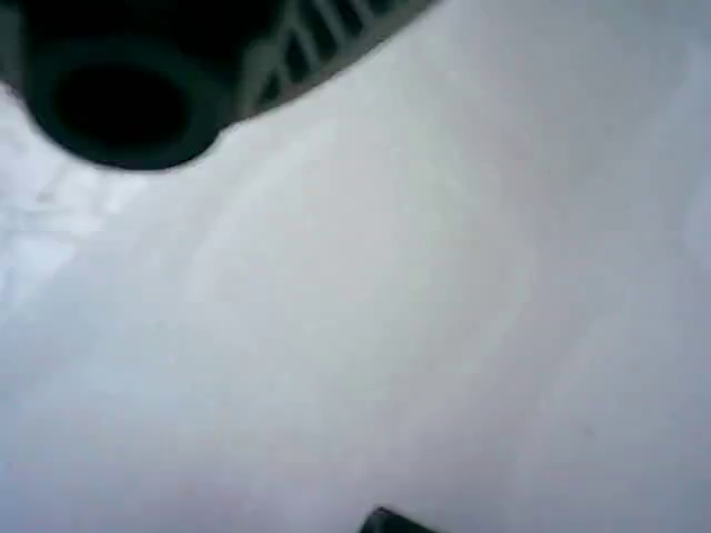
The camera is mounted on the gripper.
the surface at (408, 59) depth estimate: 19.2 centimeters
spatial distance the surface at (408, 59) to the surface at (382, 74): 1.1 centimeters
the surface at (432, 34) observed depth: 18.8 centimeters
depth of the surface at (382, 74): 19.4 centimeters
